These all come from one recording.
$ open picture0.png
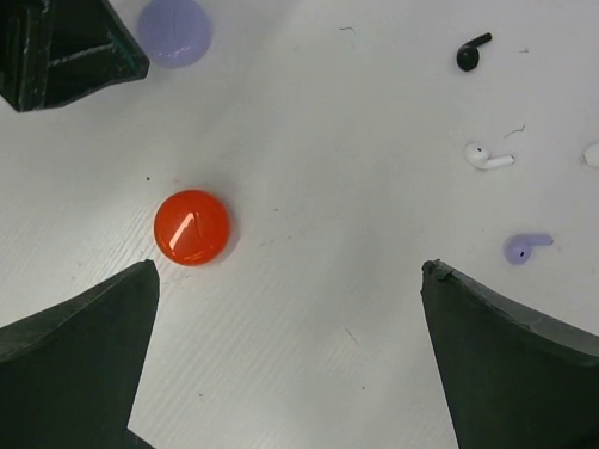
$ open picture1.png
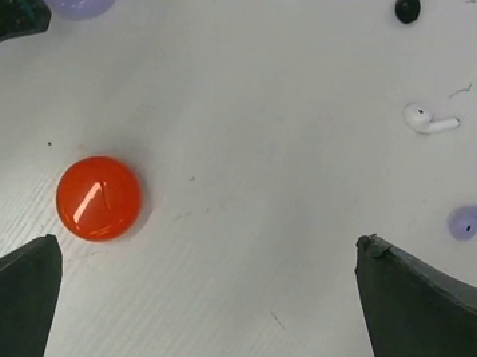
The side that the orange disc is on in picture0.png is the left.
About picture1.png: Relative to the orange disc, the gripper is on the right.
